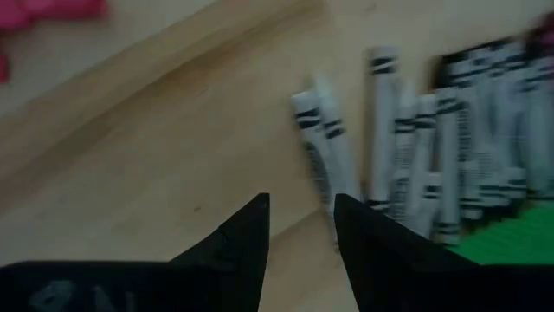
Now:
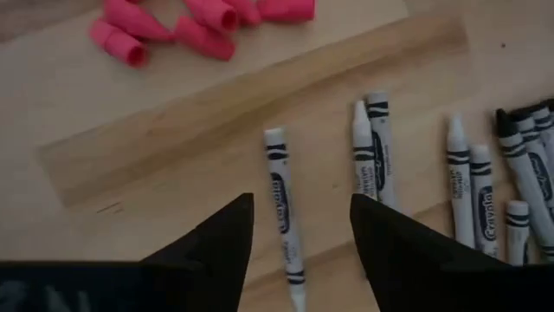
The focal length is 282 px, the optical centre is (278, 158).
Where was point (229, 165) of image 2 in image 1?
[55, 211]
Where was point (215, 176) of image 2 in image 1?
[40, 226]
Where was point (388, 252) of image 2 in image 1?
on the gripper
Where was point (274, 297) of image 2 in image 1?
out of view
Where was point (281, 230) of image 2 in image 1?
hidden
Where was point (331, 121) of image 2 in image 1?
[173, 134]
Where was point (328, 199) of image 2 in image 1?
[194, 223]
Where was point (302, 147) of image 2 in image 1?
[144, 171]
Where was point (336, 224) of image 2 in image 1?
hidden
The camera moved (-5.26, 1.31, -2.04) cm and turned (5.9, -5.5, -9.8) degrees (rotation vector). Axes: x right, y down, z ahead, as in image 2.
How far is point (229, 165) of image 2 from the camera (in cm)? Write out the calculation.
In image 1: (55, 211)
Lens distortion: small
With the camera's turn undone = (55, 211) rotated by (-5.9, 5.5, 9.8) degrees = (85, 202)
Parallax in x = 85 - 229 = -144 px
Pixels from centre = 85 - 278 = -193 px
Depth = (focal length * move right - pixels from centre * move ahead) / parallax = (282 * (-5.26) - (-193) * (-2.04)) / (-144) = (-1483.32 - 393.72) / (-144) = -1877.04 / (-144) = 13.0 cm
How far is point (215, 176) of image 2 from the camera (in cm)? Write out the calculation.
In image 1: (40, 226)
Lens distortion: small
With the camera's turn undone = (40, 226) rotated by (-5.9, 5.5, 9.8) degrees = (69, 213)
Parallax in x = 69 - 215 = -146 px
Pixels from centre = 69 - 278 = -209 px
Depth = (focal length * move right - pixels from centre * move ahead) / parallax = (282 * (-5.26) - (-209) * (-2.04)) / (-146) = (-1483.32 - 426.36) / (-146) = -1909.68 / (-146) = 13.1 cm
